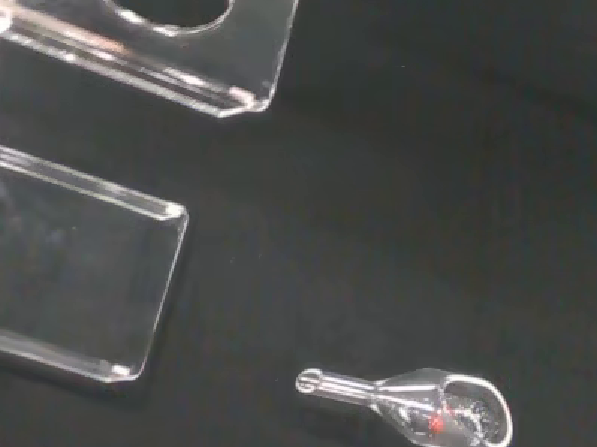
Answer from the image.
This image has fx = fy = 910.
<question>If I'm looking through this camera, how far away is the point at (576, 2)? (in metres) Just the number.</question>
<answer>0.681</answer>
<question>Distance between the point at (460, 419) and the point at (576, 2) please
(in metres) Just the number.</question>
<answer>0.374</answer>
<question>The point at (283, 408) — depth? (in metres) Just the number.</question>
<answer>0.428</answer>
<question>Roughly how much farther back than the point at (282, 250) is the point at (513, 39)? (in metres) Just the number.</question>
<answer>0.158</answer>
